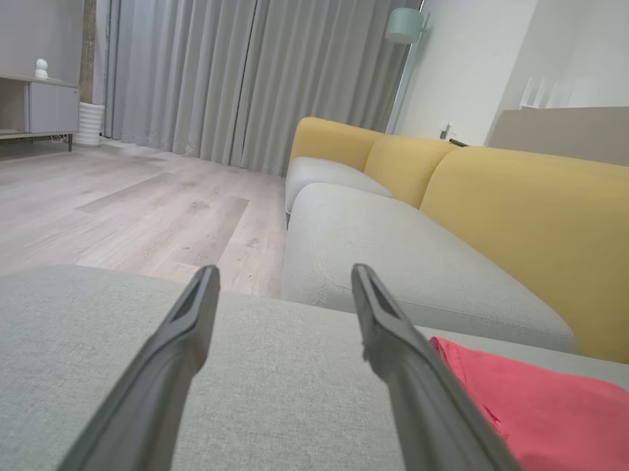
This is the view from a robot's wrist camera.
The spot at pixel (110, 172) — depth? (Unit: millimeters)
2115 millimeters.
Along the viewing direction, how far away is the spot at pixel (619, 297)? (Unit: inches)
26.7 inches.
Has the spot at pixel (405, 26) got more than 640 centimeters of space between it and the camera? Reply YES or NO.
NO.
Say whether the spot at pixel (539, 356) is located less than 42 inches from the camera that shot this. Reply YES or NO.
YES.
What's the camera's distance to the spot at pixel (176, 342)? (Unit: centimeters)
7.1 centimeters.
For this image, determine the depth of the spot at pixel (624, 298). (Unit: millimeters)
670 millimeters.
